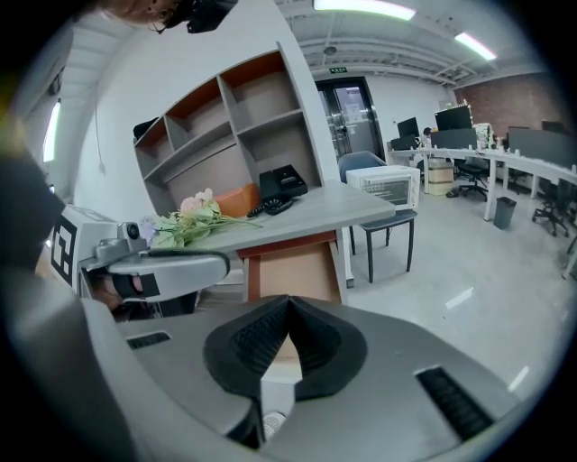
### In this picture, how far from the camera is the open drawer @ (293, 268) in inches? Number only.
11.9

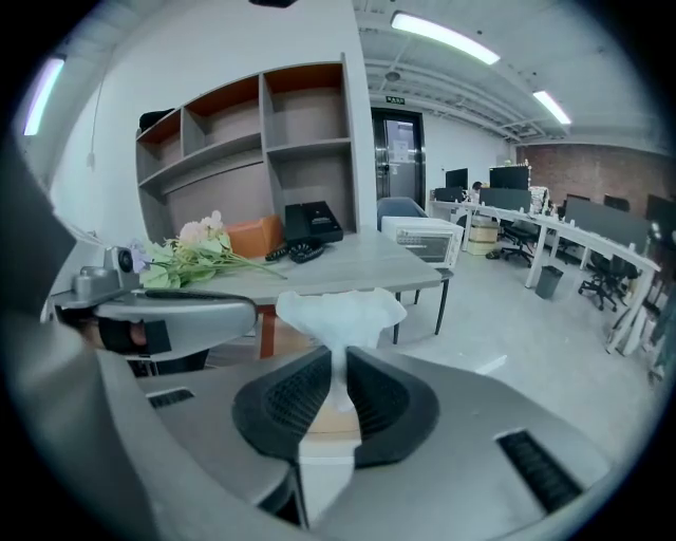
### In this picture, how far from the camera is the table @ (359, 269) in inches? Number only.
9.3

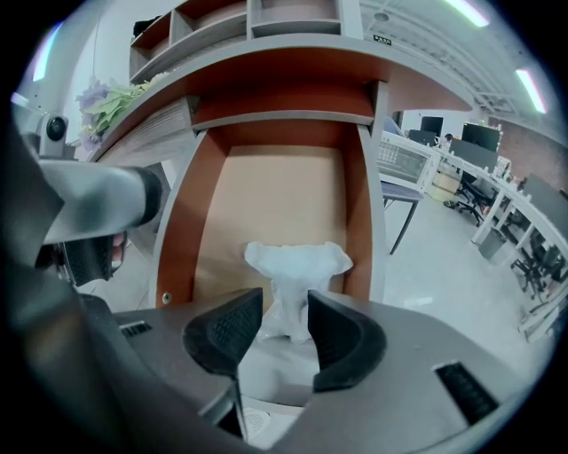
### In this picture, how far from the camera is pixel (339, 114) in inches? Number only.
4.0

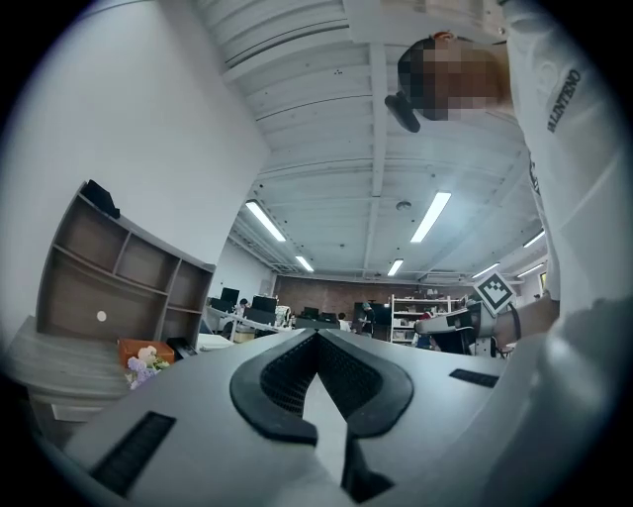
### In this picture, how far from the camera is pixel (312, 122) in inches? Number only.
50.5

